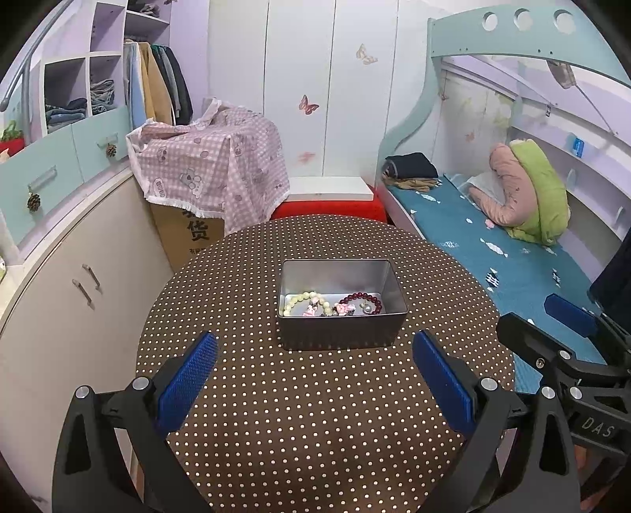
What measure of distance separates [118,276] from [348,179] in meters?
1.457

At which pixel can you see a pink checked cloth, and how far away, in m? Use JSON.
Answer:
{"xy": [213, 166], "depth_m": 0.770}

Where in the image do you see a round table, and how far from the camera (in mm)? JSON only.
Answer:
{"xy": [245, 395], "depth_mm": 242}

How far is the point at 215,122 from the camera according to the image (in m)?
1.162

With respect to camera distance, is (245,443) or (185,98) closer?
(245,443)

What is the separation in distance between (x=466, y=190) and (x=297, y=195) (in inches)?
45.46

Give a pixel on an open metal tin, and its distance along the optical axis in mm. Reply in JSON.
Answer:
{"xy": [342, 304], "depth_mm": 336}

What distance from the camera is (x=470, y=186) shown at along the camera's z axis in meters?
1.360

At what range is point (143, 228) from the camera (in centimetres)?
85.3

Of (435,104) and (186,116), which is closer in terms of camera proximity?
(186,116)

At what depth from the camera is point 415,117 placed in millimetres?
1338

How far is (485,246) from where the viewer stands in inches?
38.83

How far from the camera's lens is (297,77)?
1.171 m

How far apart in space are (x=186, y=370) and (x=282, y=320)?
16.9 cm

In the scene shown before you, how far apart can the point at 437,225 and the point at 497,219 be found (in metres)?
0.472

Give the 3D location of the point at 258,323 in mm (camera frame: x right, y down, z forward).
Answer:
(-81, 79, 321)

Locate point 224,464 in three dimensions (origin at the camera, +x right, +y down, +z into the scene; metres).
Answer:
(-0.095, 0.204, 0.175)

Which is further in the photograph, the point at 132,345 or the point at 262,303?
the point at 132,345

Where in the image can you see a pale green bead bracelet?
[304,301]

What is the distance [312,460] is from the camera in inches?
7.41

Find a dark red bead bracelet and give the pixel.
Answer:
[365,302]

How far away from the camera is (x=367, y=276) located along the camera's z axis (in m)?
0.339
